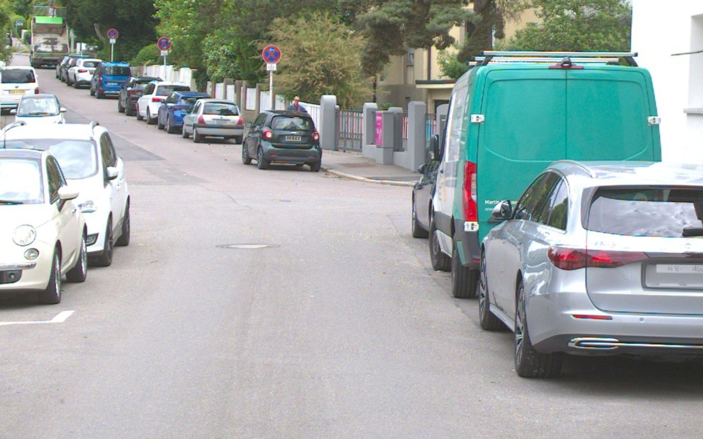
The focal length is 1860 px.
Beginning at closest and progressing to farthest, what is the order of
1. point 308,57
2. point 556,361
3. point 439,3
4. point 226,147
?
point 556,361 < point 439,3 < point 226,147 < point 308,57

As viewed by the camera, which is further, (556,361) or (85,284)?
(85,284)

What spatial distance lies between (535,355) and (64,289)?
6.59 meters

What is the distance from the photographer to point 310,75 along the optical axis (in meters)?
63.6

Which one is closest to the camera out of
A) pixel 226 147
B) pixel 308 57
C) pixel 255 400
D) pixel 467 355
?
pixel 255 400

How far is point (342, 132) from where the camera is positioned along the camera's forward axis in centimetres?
5876

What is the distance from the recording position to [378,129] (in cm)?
5569

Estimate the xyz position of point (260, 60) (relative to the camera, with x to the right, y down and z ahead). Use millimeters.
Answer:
(-3491, -6018, 70884)

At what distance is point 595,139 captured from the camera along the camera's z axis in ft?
58.0

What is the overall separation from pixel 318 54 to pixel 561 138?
4743 cm

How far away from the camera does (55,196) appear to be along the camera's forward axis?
59.9 ft

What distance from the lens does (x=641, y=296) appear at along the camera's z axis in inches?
461

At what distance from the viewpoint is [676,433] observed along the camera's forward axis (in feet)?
34.5

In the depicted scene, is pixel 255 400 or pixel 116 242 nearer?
pixel 255 400

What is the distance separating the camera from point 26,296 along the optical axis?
695 inches

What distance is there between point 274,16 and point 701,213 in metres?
55.0

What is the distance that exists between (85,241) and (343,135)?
131 feet

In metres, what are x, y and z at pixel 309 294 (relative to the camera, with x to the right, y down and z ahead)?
(-0.41, 0.74, 18.53)

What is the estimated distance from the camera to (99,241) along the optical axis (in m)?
20.2

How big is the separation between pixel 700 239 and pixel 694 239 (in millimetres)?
37

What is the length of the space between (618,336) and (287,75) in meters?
57.5

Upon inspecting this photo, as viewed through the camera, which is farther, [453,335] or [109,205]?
[109,205]

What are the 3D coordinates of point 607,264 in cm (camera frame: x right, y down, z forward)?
(161, 28, 1171)
